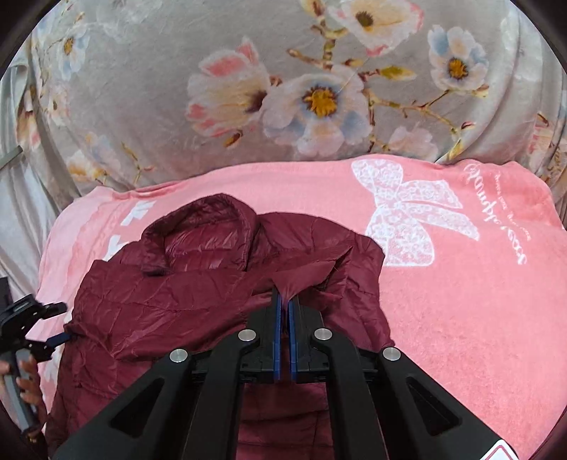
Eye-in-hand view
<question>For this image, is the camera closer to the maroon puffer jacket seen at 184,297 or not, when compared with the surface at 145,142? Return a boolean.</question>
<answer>True</answer>
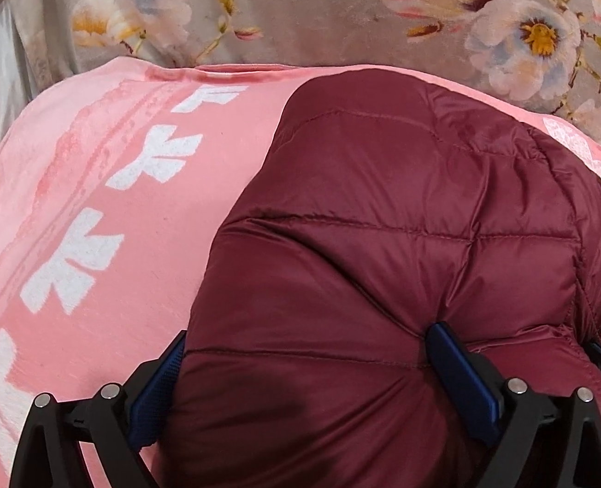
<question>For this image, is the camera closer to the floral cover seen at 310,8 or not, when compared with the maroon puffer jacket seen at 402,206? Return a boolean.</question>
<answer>False</answer>
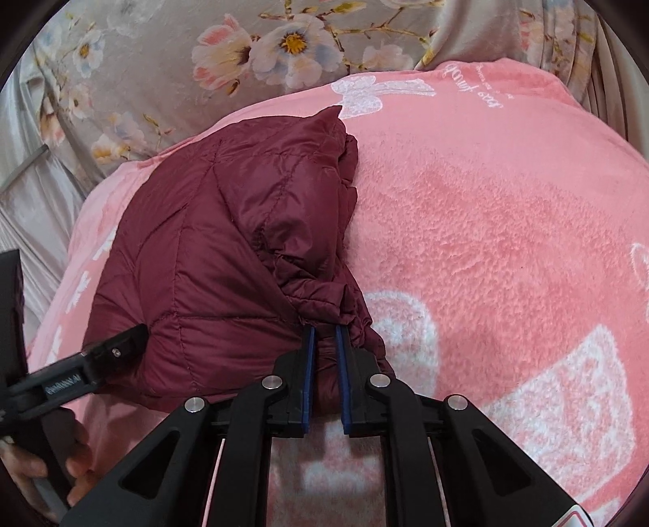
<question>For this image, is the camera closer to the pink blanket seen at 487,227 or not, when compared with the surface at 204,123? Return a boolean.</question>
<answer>True</answer>
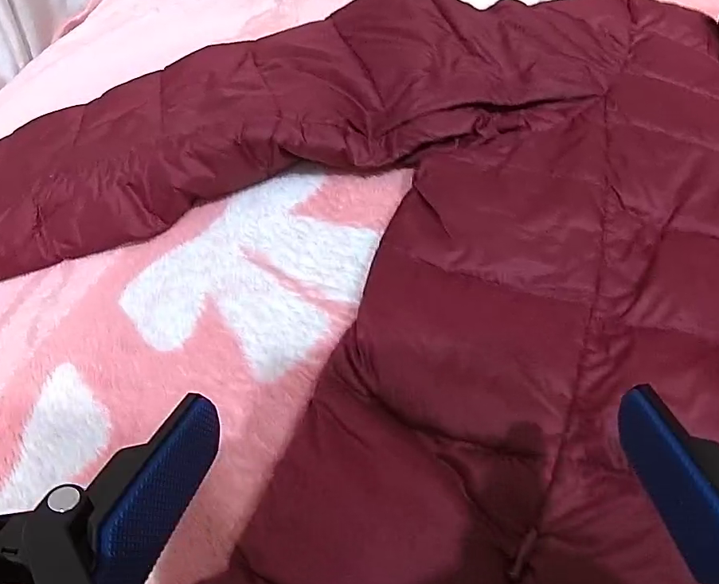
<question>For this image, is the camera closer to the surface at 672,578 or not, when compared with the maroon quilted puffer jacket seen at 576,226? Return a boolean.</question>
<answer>True</answer>
